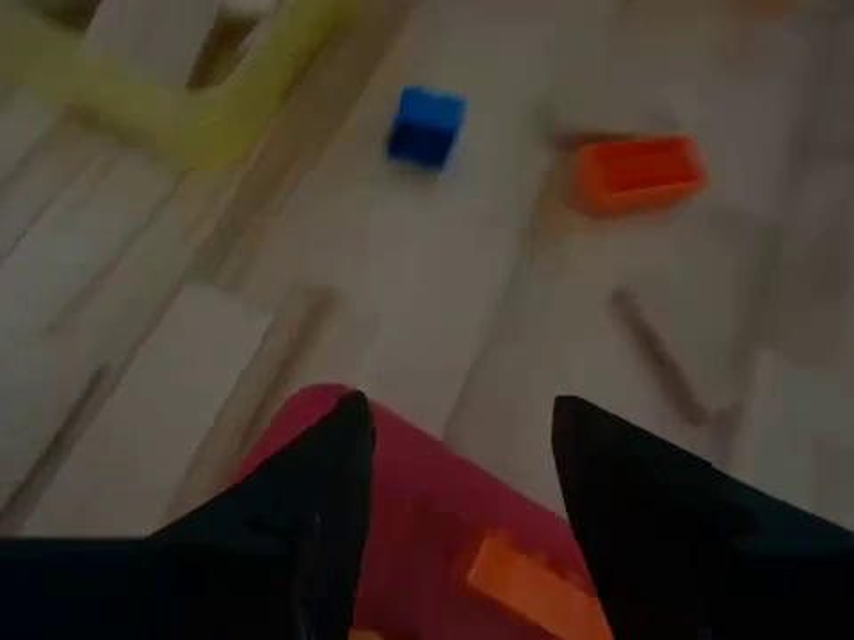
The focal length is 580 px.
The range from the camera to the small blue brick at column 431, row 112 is 27.5 cm.
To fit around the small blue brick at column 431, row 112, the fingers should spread 3.0 cm.
